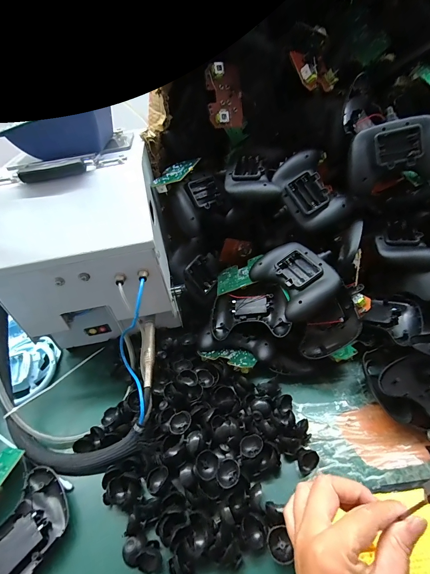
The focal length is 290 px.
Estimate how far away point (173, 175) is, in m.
0.424
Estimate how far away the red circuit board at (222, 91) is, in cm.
45.4
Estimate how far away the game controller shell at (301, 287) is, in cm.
39.8
